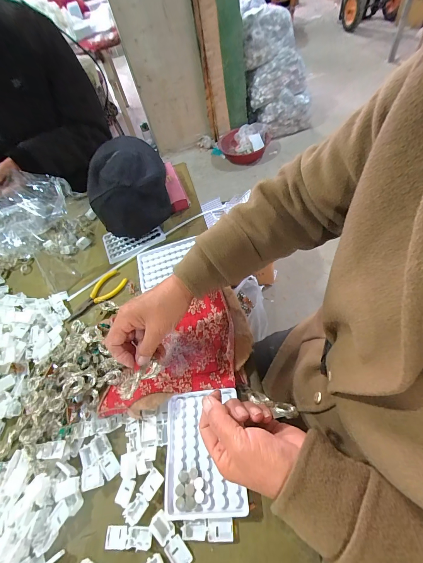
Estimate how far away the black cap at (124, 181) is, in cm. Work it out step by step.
Endpoints: (130, 136), (130, 238)
Real size ~ 23.0 cm
Size in the image = 238 - 136 = 102 px
Focal length ~ 260 px
Depth = focal length * real size / size in the image = 260 * 23.0 / 102 = 58.6 cm
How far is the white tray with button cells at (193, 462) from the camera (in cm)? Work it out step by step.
Endpoints: (201, 391), (207, 518)
Real size ~ 15.8 cm
Size in the image = sqrt((207 - 201)**2 + (518 - 391)**2) = 127 px
Depth = focal length * real size / size in the image = 260 * 15.8 / 127 = 32.3 cm
